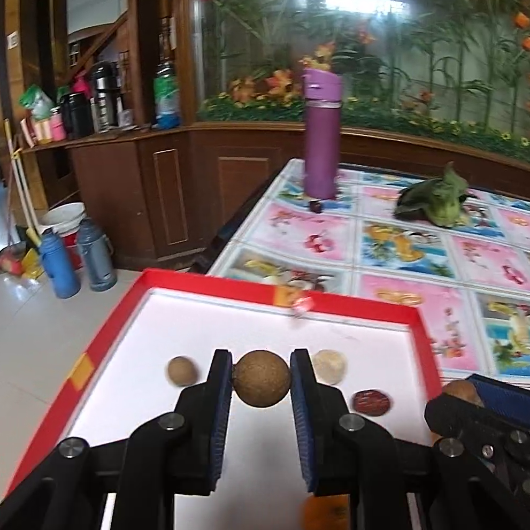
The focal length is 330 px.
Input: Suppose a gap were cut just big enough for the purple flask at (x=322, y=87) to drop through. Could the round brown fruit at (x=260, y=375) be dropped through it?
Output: Yes
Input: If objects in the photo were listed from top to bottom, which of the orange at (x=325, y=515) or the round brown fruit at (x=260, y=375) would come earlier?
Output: The round brown fruit
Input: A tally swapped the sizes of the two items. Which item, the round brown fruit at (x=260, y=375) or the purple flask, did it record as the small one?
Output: The purple flask
